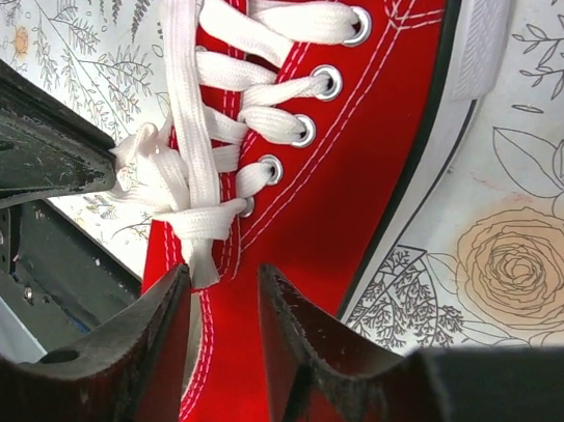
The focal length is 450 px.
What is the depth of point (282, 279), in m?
0.13
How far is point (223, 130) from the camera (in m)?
0.14
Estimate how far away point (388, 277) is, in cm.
16.6
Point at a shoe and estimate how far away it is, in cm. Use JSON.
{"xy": [326, 55], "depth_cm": 12.3}
